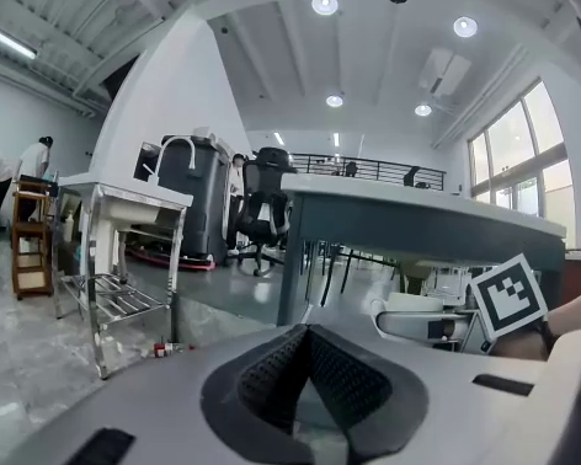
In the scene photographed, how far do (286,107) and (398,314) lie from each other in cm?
812.9

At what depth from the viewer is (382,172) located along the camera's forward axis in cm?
608.2

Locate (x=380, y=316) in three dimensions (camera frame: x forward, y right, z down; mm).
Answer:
(203, 111, 105)

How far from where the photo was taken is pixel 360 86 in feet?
17.051

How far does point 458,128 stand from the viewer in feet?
13.646

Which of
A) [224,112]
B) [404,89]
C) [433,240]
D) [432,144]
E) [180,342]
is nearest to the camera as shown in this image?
[433,240]

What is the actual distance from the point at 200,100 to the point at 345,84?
5278 millimetres

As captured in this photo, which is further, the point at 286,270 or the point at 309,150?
the point at 309,150

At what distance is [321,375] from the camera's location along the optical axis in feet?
0.295

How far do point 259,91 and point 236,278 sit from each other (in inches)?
299.86

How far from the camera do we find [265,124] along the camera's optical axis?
6892 millimetres

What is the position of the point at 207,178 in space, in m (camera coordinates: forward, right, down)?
(1.335, -0.630, -0.404)

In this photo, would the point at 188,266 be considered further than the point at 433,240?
Yes

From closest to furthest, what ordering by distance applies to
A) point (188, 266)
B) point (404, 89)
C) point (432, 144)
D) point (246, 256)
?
1. point (188, 266)
2. point (246, 256)
3. point (404, 89)
4. point (432, 144)

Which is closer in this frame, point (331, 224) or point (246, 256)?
point (331, 224)

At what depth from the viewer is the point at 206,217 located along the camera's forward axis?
133.4 cm

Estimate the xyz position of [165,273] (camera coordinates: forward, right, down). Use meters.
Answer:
(1.102, -0.826, 0.267)

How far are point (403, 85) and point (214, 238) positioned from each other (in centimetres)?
699.3

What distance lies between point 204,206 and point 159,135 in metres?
1.540

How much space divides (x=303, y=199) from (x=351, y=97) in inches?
302.20

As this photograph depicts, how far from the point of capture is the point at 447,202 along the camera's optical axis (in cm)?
25.5

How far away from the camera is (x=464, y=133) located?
13.647ft

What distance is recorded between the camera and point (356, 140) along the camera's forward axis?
6.460 metres
